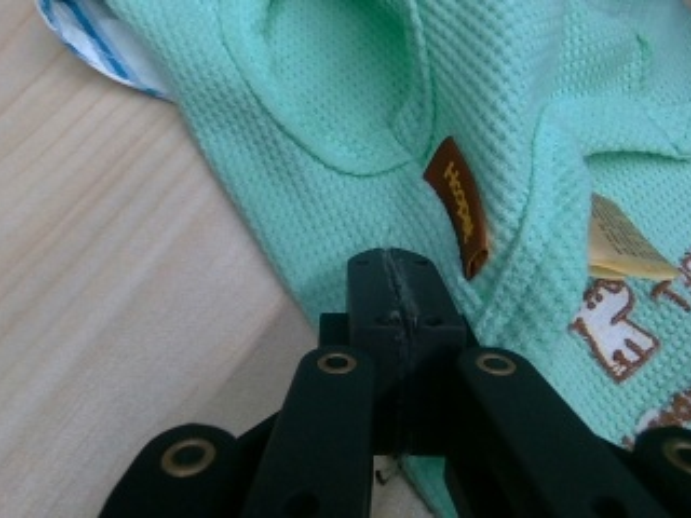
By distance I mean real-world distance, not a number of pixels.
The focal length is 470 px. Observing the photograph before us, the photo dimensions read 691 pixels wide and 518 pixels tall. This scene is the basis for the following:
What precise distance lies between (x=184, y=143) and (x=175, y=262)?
0.112 ft

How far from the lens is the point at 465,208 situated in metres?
0.095

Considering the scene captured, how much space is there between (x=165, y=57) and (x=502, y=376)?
0.390 feet

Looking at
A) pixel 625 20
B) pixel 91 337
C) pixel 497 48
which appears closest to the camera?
pixel 497 48

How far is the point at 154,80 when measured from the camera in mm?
132

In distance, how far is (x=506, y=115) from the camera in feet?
0.294

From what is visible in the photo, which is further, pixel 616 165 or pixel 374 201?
pixel 616 165

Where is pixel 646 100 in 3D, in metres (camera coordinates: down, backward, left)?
(-0.047, -0.136, -0.088)

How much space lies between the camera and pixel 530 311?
0.298 ft

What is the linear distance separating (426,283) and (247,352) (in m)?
0.048

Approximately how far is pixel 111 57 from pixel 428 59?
9.2cm

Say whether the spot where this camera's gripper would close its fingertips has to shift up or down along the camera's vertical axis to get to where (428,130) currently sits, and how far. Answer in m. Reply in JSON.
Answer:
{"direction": "up", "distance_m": 0.036}

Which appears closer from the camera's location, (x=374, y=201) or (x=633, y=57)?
(x=374, y=201)

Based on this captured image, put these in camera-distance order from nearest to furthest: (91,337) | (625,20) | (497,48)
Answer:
(497,48)
(91,337)
(625,20)

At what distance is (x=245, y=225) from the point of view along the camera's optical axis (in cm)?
12.0

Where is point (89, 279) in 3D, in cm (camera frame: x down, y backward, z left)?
(0.5, -11.3, 6.2)

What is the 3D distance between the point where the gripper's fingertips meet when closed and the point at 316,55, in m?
0.062

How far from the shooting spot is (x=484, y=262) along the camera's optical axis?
9.2cm

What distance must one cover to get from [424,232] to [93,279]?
8.0cm

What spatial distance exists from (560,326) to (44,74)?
0.149m

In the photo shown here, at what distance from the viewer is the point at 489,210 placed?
0.090m

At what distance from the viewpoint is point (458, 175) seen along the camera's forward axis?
9.6cm

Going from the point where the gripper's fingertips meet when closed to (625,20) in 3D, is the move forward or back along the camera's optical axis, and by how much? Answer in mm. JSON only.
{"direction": "forward", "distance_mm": 21}

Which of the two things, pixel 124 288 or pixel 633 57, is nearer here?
pixel 124 288

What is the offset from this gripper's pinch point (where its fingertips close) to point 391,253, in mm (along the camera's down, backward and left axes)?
(-9, 17, 0)

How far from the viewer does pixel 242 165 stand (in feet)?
0.363

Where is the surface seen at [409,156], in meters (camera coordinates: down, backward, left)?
(-0.024, -0.108, -0.015)
